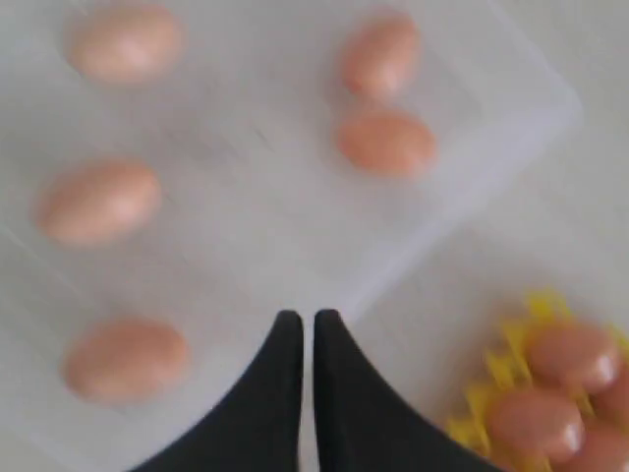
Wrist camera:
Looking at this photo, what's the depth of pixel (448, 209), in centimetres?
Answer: 31.7
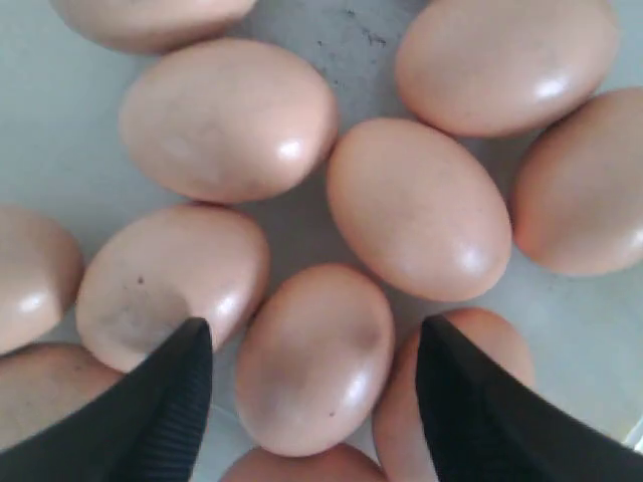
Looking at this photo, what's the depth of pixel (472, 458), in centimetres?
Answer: 8.5
